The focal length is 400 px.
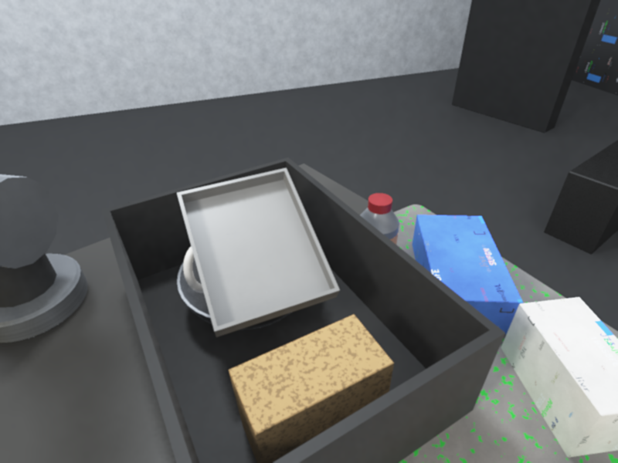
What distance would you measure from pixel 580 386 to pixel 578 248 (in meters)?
1.52

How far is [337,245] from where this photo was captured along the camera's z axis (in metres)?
0.52

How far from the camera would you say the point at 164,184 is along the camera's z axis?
6.881ft

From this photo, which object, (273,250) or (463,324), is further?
(273,250)

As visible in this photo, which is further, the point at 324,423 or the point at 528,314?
the point at 528,314

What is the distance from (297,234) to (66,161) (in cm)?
241.6

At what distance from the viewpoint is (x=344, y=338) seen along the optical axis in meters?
0.35

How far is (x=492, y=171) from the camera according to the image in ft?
6.94

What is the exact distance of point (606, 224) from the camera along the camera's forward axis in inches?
57.98

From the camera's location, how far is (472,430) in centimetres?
38.0

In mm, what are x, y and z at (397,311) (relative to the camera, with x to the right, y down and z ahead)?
(99, 90, 444)

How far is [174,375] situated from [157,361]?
137 mm

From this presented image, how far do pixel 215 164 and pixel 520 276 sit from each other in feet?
6.43

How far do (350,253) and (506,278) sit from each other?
0.605 feet

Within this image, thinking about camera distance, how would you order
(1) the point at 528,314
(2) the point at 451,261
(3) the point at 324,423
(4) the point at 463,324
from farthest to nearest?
(2) the point at 451,261 > (1) the point at 528,314 > (4) the point at 463,324 > (3) the point at 324,423

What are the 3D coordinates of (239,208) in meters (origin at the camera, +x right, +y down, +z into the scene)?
(-0.079, -0.026, 0.450)

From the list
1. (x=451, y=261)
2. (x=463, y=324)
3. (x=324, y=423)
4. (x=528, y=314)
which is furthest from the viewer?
(x=451, y=261)

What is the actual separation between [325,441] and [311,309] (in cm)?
24.9

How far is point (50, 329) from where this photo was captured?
49.5 centimetres

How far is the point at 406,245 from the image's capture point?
0.61 m

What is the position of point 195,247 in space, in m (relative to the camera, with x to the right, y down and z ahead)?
(-0.120, 0.017, 0.420)

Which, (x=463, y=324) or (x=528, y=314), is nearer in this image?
(x=463, y=324)

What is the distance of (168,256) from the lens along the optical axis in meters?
0.56
